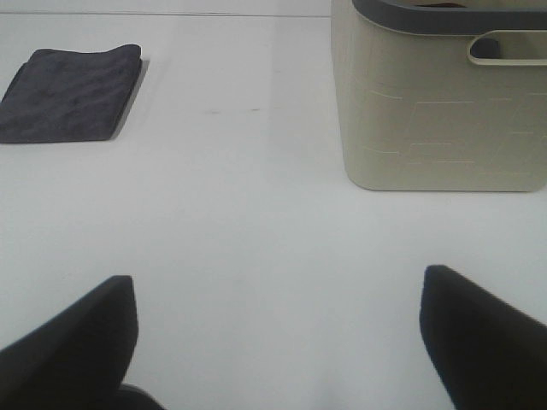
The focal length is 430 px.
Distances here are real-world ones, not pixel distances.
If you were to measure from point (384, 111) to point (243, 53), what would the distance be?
0.311 meters

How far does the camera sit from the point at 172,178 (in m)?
0.467

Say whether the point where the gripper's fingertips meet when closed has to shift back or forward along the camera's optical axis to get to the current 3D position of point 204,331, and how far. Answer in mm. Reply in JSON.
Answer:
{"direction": "forward", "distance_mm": 240}

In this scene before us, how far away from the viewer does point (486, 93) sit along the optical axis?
343 mm

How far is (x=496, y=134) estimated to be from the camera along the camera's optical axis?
0.378 meters

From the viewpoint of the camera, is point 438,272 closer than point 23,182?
Yes

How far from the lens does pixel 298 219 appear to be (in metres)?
0.431

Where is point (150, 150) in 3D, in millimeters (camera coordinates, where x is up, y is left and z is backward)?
(46, 141, -494)

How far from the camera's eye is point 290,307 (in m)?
0.373

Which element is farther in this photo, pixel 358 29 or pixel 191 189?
pixel 191 189

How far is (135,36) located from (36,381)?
25.60 inches

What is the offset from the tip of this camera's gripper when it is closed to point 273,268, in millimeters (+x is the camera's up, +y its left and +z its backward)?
(-41, 0, -276)

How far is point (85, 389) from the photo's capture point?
9.1cm

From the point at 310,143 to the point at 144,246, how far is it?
0.713ft

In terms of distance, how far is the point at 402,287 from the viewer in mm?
383

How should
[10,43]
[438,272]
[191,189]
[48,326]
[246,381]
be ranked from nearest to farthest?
[48,326], [438,272], [246,381], [191,189], [10,43]

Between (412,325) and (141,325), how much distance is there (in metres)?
0.229

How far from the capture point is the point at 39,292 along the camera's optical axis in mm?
386

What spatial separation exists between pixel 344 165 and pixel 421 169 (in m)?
0.086

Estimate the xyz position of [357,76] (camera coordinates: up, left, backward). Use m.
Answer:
(0.098, -0.072, -0.368)

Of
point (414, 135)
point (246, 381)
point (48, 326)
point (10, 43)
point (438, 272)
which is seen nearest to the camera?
point (48, 326)

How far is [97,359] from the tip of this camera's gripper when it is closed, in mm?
47

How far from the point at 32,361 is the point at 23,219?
0.416m

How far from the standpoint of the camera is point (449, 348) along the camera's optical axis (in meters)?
0.105

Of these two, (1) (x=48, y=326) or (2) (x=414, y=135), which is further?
(2) (x=414, y=135)

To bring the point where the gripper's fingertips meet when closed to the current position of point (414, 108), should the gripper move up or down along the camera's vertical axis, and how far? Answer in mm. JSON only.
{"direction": "up", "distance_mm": 100}

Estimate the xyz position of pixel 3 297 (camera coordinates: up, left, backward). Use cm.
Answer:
(-9.5, 23.9, -38.3)
